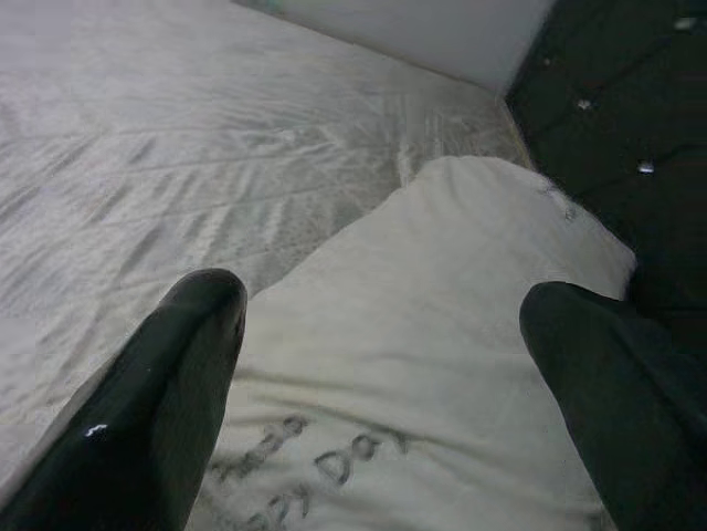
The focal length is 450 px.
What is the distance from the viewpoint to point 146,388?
62 mm

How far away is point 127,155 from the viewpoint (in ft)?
2.10

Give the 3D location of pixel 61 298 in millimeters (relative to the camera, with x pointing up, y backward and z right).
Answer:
(-33, -453, -299)

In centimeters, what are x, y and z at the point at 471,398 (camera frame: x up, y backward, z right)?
(-9.7, -32.9, 8.2)

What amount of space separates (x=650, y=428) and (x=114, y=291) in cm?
50.9

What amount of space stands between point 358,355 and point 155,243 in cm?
32.9

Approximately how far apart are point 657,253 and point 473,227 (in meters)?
0.37

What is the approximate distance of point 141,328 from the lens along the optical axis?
7.5 cm

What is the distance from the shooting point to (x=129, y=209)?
0.57m

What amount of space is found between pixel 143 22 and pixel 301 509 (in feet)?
3.44

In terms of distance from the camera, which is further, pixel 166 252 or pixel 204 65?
pixel 204 65

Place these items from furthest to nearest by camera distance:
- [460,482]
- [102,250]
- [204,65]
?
[204,65], [102,250], [460,482]

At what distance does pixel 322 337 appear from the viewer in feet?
1.15

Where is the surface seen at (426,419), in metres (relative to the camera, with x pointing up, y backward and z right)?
(-0.107, -0.315, 0.048)

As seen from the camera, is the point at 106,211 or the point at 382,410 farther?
the point at 106,211

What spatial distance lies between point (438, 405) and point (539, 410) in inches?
3.30

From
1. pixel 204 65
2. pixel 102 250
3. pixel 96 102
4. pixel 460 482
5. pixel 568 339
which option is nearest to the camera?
pixel 568 339

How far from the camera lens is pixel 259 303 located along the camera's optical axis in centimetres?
39.0

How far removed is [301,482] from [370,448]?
51 millimetres

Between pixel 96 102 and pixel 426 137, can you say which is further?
pixel 426 137

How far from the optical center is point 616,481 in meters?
0.07

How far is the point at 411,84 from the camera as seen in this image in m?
1.19

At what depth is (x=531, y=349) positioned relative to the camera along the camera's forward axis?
0.10 metres
